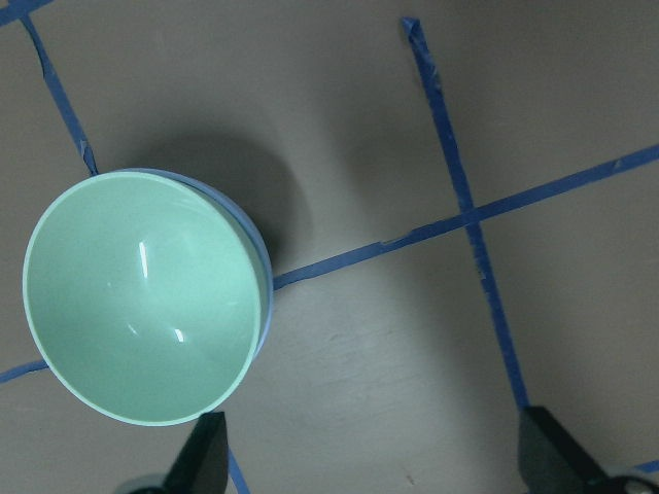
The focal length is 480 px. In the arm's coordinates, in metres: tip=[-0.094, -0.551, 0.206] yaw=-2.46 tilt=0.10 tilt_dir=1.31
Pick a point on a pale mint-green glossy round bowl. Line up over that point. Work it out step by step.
Pale mint-green glossy round bowl: at (145, 280)
Going straight down, the gripper lands at: (371, 275)
Offset right in the image ≈ -0.178 m
Offset up in the image ≈ -0.001 m
Image right, in the arm's axes = (cos(yaw), sin(yaw)) = (cos(-2.46), sin(-2.46)) = (-0.777, -0.630)
Image up, in the arm's axes = (-sin(yaw), cos(yaw)) = (0.630, -0.777)
Move = offset right · image right + offset up · image up = -0.178 · (-0.777, -0.630) + (-0.001) · (0.630, -0.777) = (0.138, 0.113) m
Goal = tip + move = (-0.094, -0.551) + (0.138, 0.113) = (0.044, -0.438) m
Distance to move = √(0.138² + 0.113²) = 0.178 m
Lined up before the move (within 0.02 m)? 0.178 ≥ 0.02, so no
